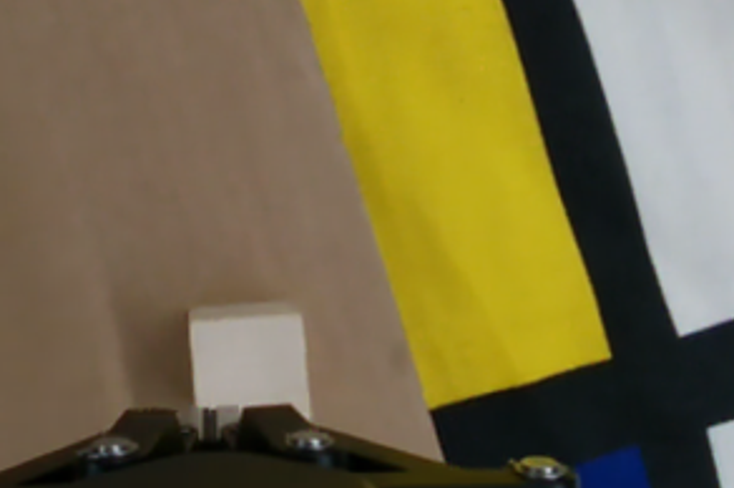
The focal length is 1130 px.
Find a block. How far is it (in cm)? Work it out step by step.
Position in the image: (245, 360)
Edges: (192, 359), (305, 359)
Apparent size = 305 - 192 = 113 px
Physical size ≈ 3.0 cm
Depth = focal length × physical size / apparent size = 1130 × 3.0 / 113 = 30.0 cm
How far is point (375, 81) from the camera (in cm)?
33.5
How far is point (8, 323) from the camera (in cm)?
32.9
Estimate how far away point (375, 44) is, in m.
0.335
